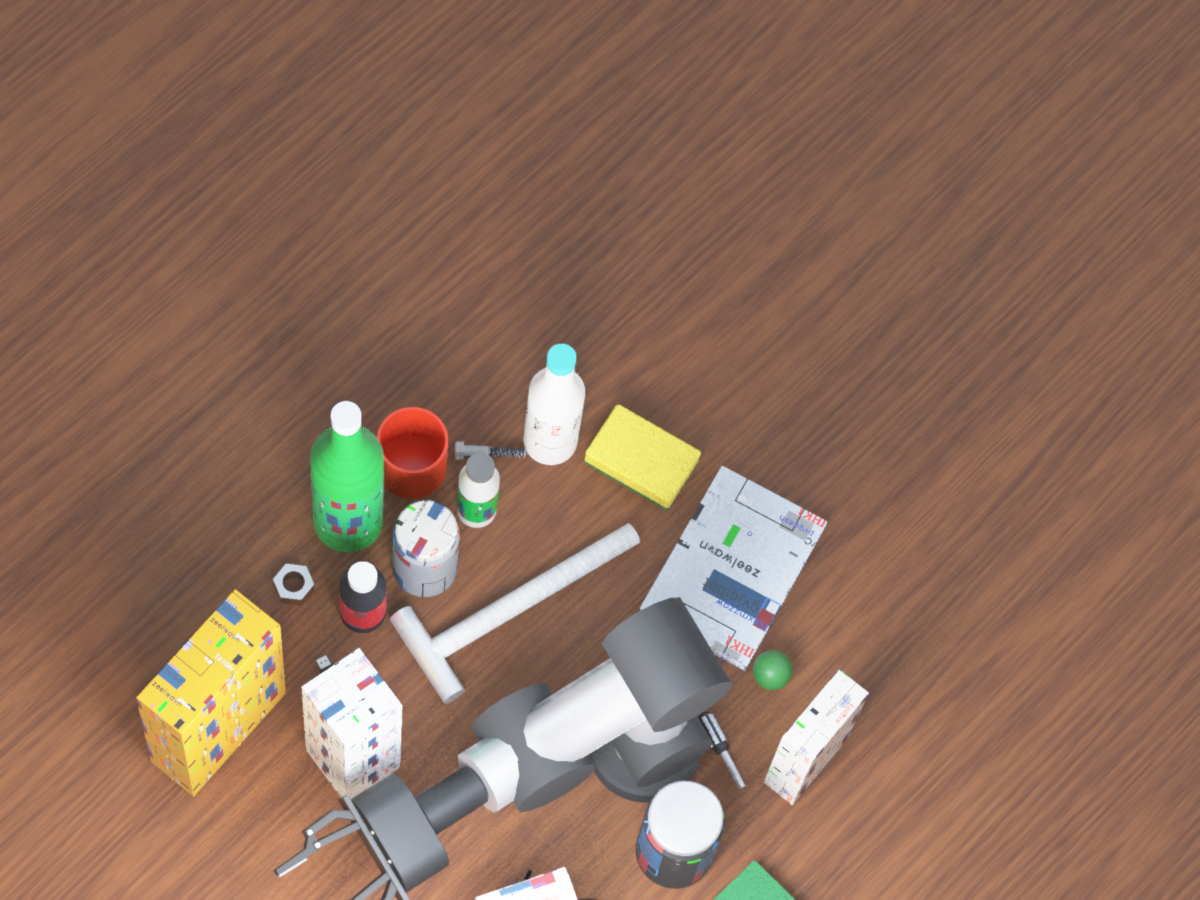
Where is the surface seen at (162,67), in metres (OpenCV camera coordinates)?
(-0.504, -0.441, 3.690)

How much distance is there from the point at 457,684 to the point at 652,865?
29.0cm

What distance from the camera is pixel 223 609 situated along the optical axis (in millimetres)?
3211

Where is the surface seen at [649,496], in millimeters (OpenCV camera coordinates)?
(54, 51, 3520)

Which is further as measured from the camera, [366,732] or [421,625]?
[421,625]

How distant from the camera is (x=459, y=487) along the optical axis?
343.6 cm

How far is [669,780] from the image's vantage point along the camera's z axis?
3.38m

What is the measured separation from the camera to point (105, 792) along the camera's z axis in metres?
3.37

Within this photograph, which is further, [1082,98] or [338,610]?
[1082,98]

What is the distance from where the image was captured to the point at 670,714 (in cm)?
311.6

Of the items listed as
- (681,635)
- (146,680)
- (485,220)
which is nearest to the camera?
(681,635)

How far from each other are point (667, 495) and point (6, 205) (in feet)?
2.69

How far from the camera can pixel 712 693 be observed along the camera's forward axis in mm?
3132

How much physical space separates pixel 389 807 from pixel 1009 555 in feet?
2.55

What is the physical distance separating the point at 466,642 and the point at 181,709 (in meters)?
0.39

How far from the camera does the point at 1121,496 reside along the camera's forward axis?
11.714 feet

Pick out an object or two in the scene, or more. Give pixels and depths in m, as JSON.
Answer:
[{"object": "nut", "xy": [292, 573], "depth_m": 3.459}, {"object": "screwdriver", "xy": [720, 744], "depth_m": 3.415}]

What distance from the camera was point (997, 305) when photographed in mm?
3648
